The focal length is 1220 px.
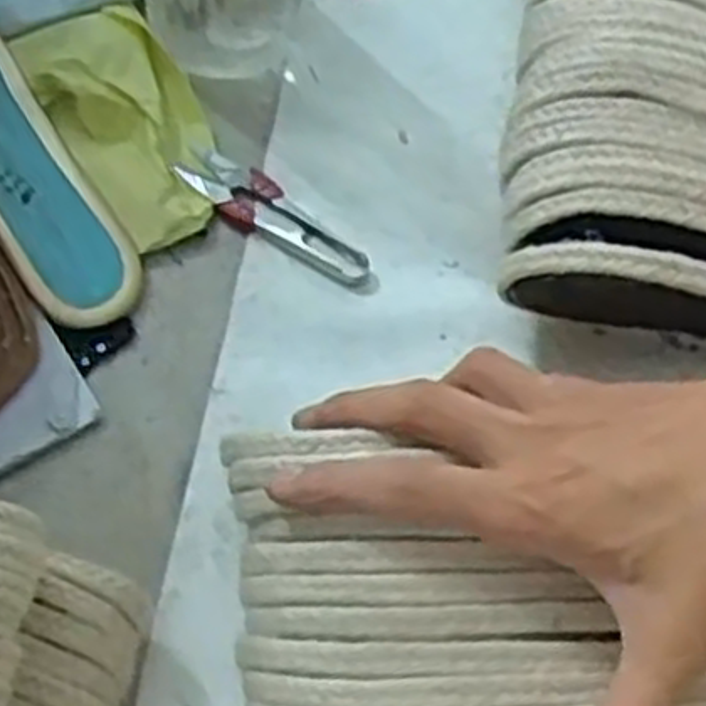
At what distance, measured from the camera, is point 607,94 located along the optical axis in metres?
0.48

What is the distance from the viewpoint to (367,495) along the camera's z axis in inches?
15.55

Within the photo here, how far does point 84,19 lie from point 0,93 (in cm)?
5.3

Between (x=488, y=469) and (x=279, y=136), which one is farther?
(x=279, y=136)

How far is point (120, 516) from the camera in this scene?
18.95 inches

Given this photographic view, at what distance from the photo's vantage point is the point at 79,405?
1.622ft

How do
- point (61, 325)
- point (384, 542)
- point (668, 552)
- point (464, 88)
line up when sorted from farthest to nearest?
point (464, 88) → point (61, 325) → point (384, 542) → point (668, 552)

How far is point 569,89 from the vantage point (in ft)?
1.58

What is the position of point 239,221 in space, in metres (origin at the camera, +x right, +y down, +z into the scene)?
(-0.050, -0.058, 0.540)

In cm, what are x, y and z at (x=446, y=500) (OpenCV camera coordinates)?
(3.0, 4.7, 39.0)

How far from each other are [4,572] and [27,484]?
131 mm

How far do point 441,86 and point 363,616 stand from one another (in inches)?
10.77

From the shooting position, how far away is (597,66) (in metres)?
0.48

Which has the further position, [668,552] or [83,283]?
[83,283]

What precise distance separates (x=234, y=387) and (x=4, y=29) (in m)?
0.21

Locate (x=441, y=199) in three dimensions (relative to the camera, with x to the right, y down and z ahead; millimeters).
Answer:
(39, -67, 542)

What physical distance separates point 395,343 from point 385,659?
165 millimetres

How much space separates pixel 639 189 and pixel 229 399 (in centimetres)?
18.1

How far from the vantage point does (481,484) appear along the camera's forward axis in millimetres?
389

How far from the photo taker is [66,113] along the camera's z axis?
0.55 m

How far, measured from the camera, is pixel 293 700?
391mm

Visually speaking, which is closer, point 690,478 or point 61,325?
point 690,478

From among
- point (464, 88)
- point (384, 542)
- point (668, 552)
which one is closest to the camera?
point (668, 552)
